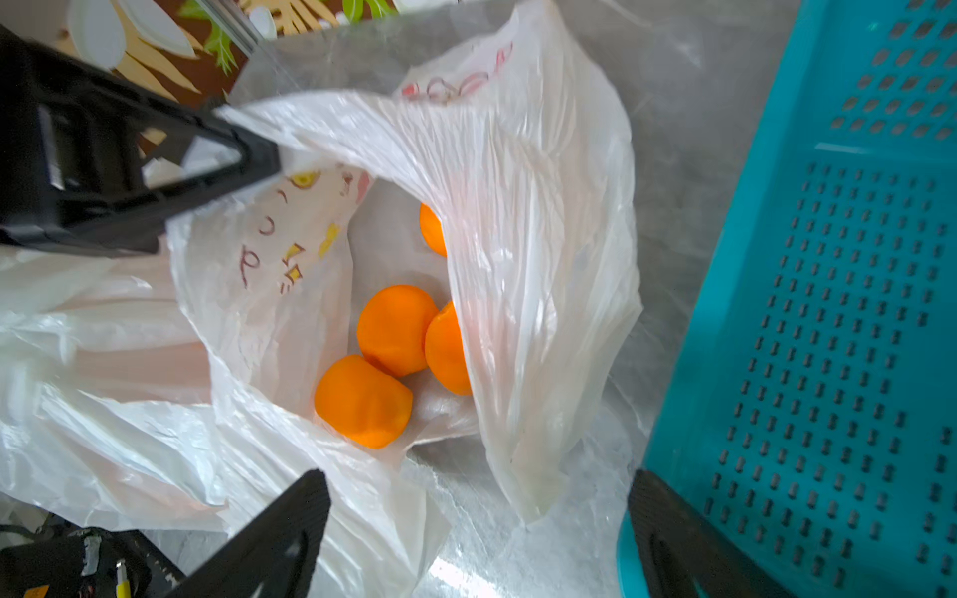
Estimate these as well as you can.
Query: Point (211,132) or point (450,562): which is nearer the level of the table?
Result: Point (450,562).
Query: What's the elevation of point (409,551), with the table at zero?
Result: 125 millimeters.
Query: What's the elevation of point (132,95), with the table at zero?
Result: 231 millimeters.
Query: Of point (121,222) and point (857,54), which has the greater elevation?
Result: Point (121,222).
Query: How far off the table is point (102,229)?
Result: 221 millimeters.
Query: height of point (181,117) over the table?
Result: 218 millimeters.
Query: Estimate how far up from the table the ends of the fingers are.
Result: 176 millimeters.
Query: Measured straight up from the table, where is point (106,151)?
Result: 228 millimeters.
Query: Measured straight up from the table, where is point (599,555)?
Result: 0 millimeters.
